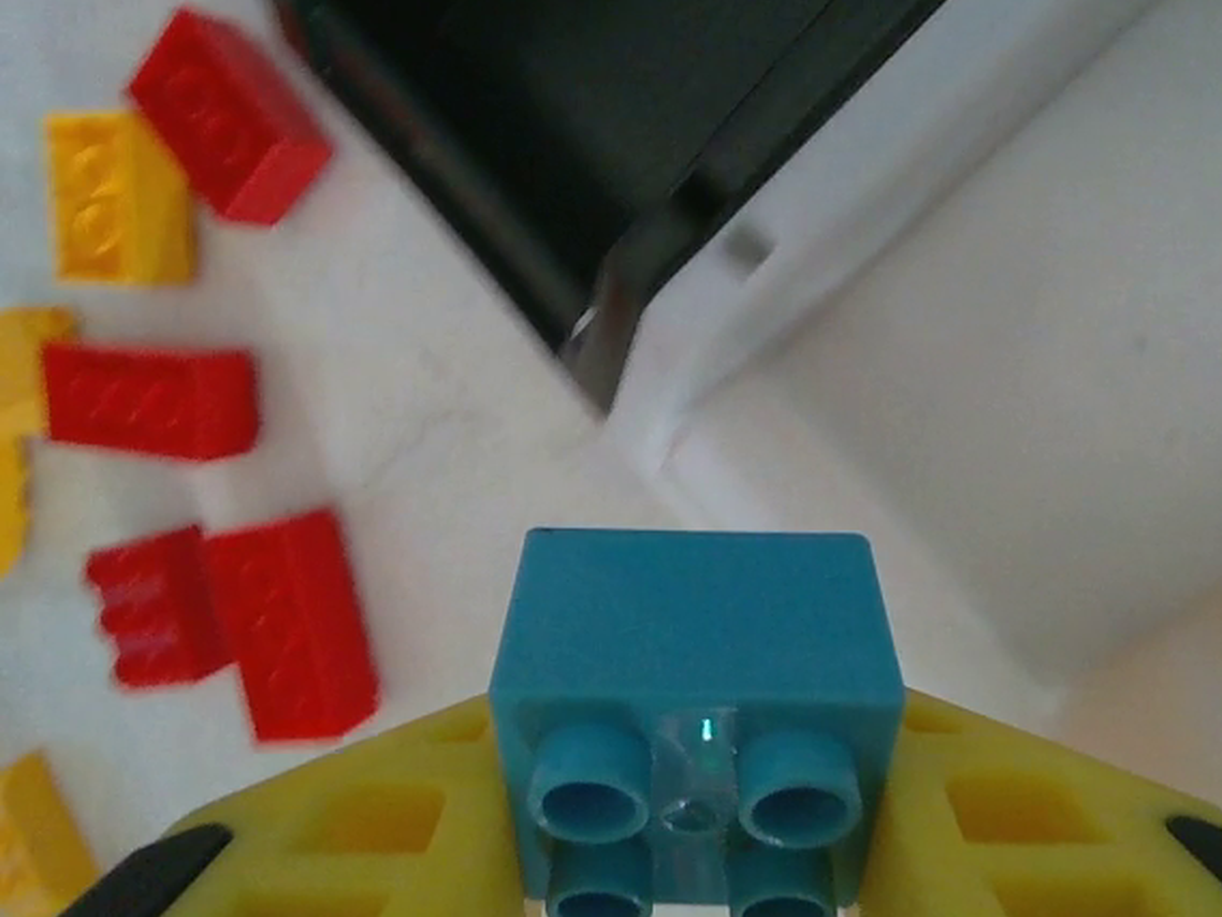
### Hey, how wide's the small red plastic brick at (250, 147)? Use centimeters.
3.6 cm

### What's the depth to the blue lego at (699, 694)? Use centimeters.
6.5 cm

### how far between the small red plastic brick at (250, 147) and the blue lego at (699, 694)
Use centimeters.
21.1 cm

